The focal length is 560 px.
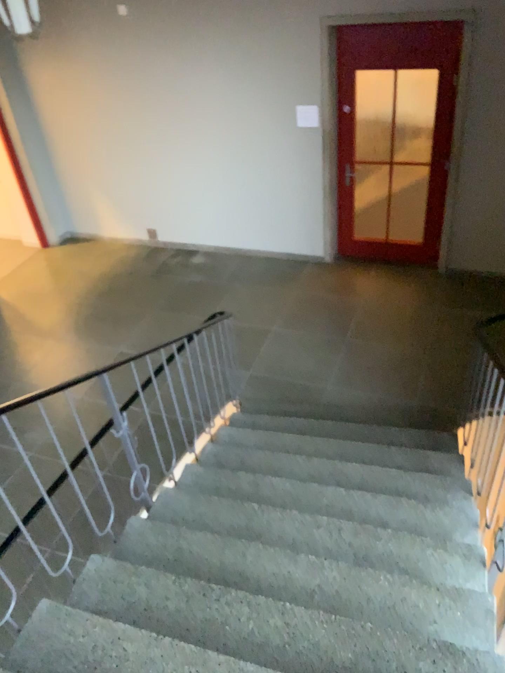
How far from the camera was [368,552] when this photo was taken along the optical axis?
2559 millimetres

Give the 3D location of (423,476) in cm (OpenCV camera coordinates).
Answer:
(100, 85, 327)

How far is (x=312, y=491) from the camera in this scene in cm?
310

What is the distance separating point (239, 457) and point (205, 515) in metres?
0.76

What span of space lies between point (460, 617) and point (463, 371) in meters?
2.63

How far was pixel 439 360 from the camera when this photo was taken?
4848mm

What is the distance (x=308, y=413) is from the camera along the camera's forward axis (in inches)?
172

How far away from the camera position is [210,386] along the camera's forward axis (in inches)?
164

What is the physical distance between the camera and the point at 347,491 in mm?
3104

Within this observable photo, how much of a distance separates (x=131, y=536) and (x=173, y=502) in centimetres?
37

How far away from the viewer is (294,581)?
2320 millimetres

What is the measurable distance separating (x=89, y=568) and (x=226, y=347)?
2279 mm

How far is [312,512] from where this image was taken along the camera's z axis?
2.88 meters

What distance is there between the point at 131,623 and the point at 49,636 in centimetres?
31

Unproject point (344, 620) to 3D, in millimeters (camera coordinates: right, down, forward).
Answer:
(347, 1084, 2098)

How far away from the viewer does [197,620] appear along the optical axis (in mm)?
2086

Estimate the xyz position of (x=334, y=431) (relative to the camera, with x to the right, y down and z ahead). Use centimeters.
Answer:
(59, 73, 402)
